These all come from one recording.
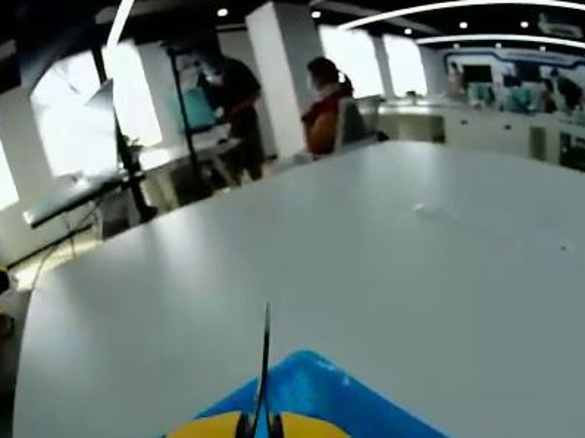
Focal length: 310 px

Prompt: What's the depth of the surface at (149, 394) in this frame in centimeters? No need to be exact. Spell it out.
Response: nineteen centimetres

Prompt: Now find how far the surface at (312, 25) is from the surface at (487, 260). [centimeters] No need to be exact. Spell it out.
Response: four hundred nine centimetres

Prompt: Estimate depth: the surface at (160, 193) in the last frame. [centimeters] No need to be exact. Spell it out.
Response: two hundred fifty-one centimetres

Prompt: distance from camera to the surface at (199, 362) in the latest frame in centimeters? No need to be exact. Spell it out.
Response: twenty-three centimetres

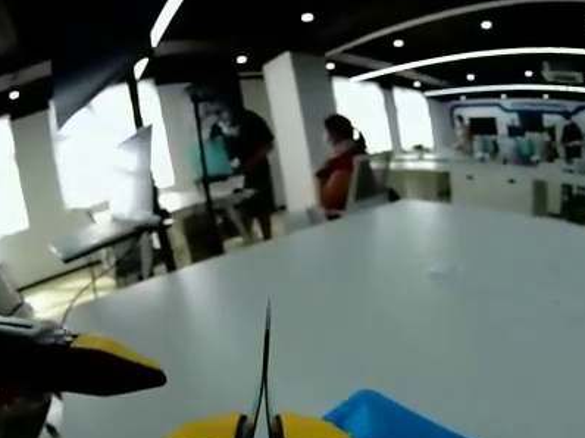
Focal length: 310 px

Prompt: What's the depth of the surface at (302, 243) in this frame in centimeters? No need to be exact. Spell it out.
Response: seventy-six centimetres

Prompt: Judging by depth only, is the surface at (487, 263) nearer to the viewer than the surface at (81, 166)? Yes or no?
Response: yes

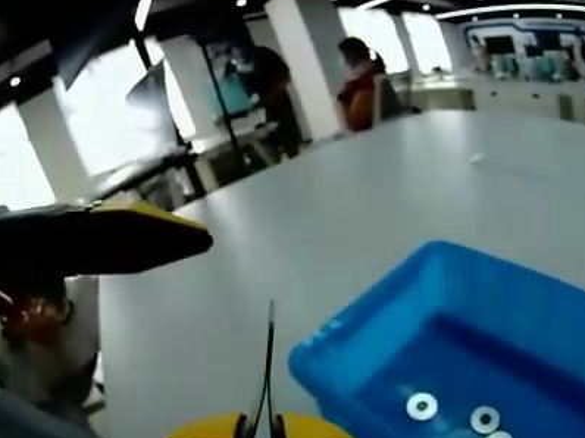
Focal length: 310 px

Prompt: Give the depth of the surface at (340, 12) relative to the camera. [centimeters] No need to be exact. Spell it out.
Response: four hundred fourteen centimetres

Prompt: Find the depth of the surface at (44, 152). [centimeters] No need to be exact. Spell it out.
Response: three hundred two centimetres

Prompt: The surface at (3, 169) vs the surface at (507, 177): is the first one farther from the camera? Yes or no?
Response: yes

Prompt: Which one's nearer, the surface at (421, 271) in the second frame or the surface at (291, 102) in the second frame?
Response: the surface at (421, 271) in the second frame

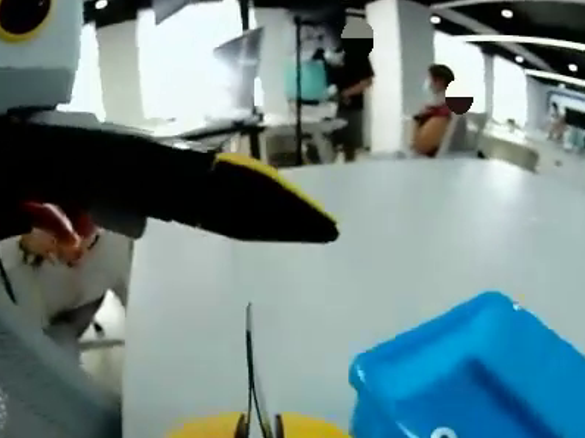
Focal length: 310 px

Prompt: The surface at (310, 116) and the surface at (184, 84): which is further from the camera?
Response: the surface at (184, 84)

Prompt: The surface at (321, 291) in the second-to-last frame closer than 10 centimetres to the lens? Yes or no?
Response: no

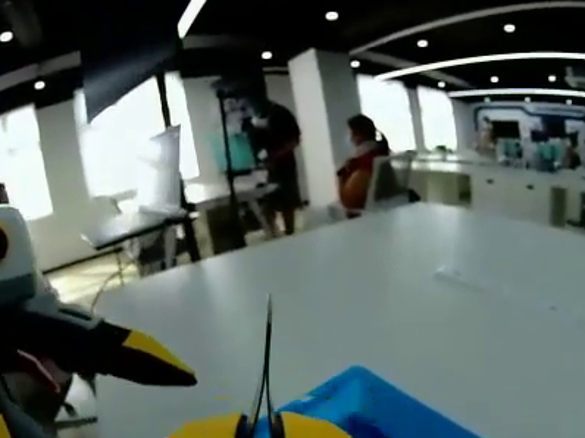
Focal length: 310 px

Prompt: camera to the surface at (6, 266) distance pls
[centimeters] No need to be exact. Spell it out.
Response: thirteen centimetres

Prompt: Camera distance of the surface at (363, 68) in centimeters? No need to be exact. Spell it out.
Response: four hundred seventy-seven centimetres

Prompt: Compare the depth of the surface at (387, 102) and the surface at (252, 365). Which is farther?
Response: the surface at (387, 102)

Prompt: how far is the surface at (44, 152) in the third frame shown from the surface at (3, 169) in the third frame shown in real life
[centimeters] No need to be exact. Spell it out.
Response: sixty-seven centimetres

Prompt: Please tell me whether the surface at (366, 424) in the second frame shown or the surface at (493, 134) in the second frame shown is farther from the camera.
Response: the surface at (493, 134) in the second frame shown

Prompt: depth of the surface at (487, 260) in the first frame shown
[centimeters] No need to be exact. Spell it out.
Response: thirty centimetres

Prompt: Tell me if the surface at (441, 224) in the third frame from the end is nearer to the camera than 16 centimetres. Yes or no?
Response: no

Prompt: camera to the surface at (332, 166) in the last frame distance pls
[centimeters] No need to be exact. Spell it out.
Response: three hundred eighty-nine centimetres

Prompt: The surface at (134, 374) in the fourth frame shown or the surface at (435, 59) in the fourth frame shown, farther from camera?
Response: the surface at (435, 59) in the fourth frame shown

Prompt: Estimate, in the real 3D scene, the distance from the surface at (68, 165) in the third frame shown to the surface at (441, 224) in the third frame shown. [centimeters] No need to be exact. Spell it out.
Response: four hundred twenty-four centimetres

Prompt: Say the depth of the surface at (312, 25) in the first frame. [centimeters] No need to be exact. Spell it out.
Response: three hundred forty-nine centimetres

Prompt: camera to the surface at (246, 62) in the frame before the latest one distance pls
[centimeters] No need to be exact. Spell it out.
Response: seventy-one centimetres

